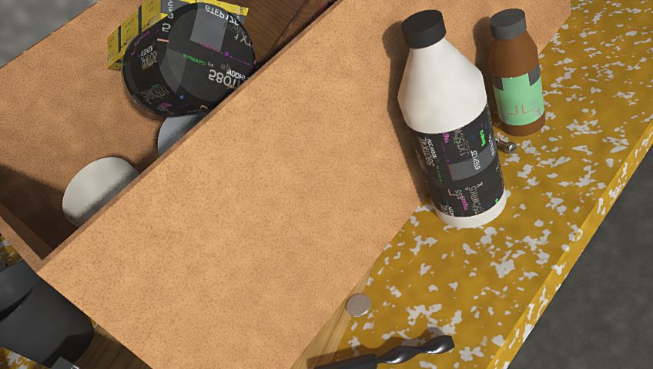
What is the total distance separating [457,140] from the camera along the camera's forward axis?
400 millimetres

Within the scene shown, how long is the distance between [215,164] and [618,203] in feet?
3.621

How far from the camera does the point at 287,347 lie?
1.390 ft

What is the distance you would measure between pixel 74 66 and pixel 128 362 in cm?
35.5

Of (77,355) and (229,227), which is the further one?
(77,355)

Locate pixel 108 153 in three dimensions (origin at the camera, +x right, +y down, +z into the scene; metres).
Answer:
(-0.286, -0.041, 0.681)

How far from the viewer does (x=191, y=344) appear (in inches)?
13.84

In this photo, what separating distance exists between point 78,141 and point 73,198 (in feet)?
0.663

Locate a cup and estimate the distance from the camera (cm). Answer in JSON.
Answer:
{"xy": [39, 318], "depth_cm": 48.2}

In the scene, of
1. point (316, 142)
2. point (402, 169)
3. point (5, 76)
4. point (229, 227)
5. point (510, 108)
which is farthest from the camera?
point (5, 76)

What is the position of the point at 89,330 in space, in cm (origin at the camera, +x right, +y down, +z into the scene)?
(-24.6, 15.2, 54.1)

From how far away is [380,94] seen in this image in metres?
0.425

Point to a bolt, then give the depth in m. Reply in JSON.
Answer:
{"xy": [507, 146], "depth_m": 0.508}

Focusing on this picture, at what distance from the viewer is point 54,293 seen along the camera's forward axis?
1.641 ft

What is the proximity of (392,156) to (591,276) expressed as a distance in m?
0.805

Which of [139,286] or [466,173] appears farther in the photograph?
[466,173]

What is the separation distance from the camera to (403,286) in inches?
17.67

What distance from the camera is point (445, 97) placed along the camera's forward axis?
0.379 metres

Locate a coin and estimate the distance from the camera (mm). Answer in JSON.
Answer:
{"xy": [358, 305], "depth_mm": 449}

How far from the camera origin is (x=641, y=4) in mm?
604
